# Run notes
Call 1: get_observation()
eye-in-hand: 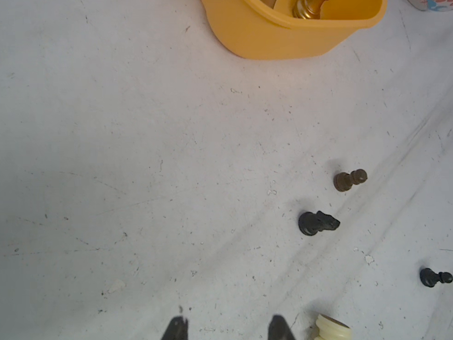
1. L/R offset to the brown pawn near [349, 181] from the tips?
right 10.9 centimeters
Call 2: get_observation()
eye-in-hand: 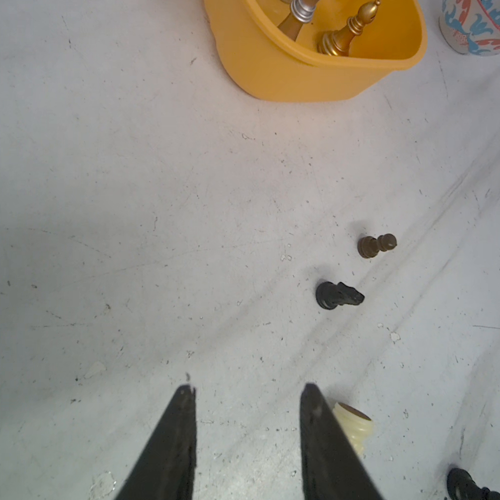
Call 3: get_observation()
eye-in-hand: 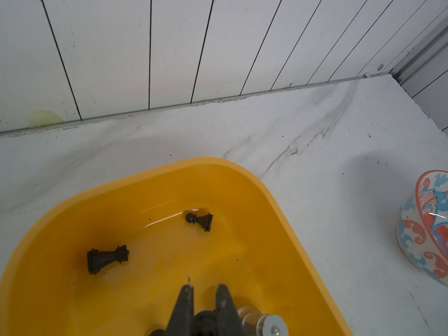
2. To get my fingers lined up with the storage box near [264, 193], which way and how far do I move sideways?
right 4.6 centimeters
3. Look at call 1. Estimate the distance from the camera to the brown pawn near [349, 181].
26.5 centimeters
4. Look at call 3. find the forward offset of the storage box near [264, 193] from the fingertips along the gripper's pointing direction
7.4 centimeters
